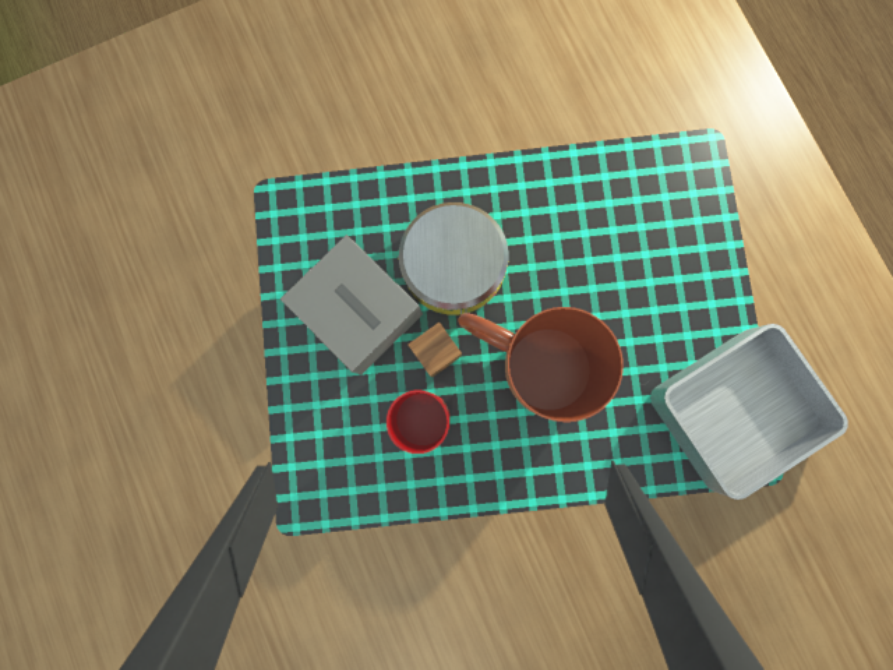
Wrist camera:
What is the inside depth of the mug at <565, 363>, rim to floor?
approximately 3 in

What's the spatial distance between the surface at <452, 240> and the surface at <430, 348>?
approximately 3 in

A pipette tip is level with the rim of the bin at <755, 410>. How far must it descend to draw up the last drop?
approximately 1 in

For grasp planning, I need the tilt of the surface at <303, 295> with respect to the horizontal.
approximately 0 degrees

